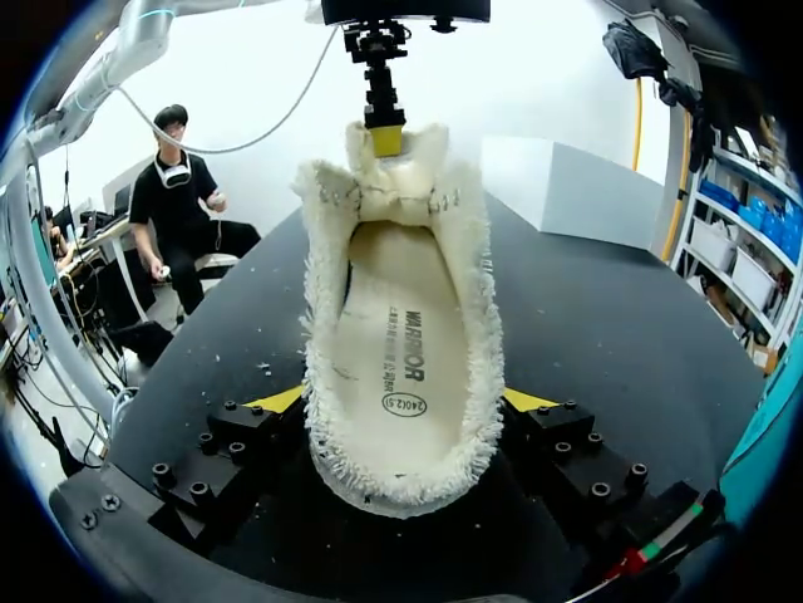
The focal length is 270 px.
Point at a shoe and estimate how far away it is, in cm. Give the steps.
Position in the image: (405, 377)
Opposite edges: (305, 324), (496, 314)
Apparent size = sqrt((496 - 305)**2 + (324 - 314)**2) = 191 px
True size ~ 7.1 cm
Depth = focal length * true size / apparent size = 270 * 7.1 / 191 = 10.0 cm
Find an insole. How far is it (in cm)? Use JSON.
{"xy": [403, 351], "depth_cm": 11.9}
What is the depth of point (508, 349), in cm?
15.6
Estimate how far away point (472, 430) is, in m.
0.075
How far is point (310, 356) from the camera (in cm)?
8.7
